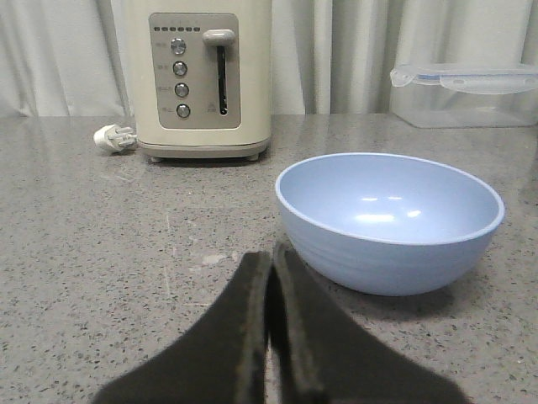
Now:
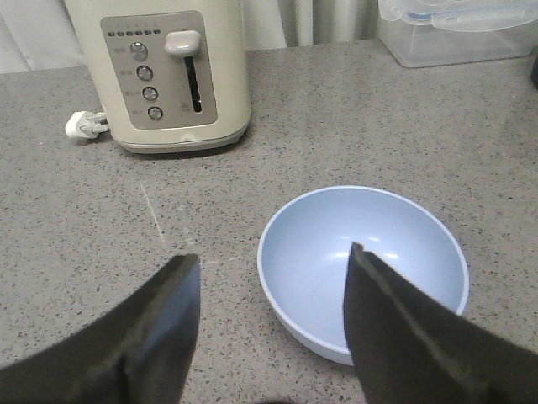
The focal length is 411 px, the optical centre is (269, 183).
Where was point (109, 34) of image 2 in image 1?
[155, 28]
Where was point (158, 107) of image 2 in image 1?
[187, 105]
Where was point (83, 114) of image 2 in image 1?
[113, 126]
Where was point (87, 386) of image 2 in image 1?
on the gripper
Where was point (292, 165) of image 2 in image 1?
hidden
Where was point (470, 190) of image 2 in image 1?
hidden
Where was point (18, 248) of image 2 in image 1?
[23, 213]
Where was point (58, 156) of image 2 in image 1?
[81, 161]
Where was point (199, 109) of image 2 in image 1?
[224, 112]
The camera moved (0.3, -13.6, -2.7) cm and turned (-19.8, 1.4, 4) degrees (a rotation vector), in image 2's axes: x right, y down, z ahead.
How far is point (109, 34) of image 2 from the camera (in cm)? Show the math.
In image 1: (155, 28)
Lens distortion: small
With the camera's turn undone = (155, 28) rotated by (19.8, -1.4, -4) degrees = (98, -158)
Disparity in y = -158 − 34 = -192 px
Pixels from centre = -158 − 183 = -341 px
Depth = (focal length × move down − pixels from centre × move ahead) / disparity = (411 × (-13.6) − (-341) × (-2.7)) / (-192) = (-5589.6 − 920.7) / (-192) = -6510.3 / (-192) = 33.9 cm
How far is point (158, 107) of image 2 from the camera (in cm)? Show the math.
In image 1: (187, 105)
Lens distortion: small
With the camera's turn undone = (187, 105) rotated by (19.8, -1.4, -4) degrees = (153, -53)
Disparity in y = -53 − 107 = -160 px
Pixels from centre = -53 − 183 = -236 px
Depth = (focal length × move down − pixels from centre × move ahead) / disparity = (411 × (-13.6) − (-236) × (-2.7)) / (-160) = (-5589.6 − 637.2) / (-160) = -6226.8 / (-160) = 38.9 cm
